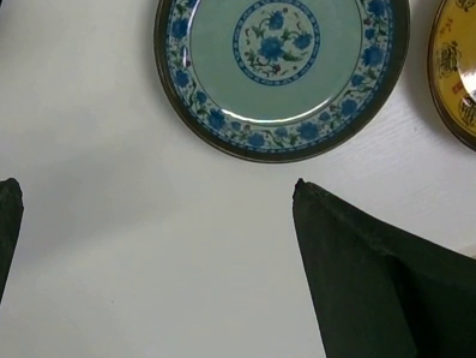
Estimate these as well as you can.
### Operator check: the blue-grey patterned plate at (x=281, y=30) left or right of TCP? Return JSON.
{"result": "right"}

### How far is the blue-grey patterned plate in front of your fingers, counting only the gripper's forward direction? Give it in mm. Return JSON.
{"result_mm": 148}

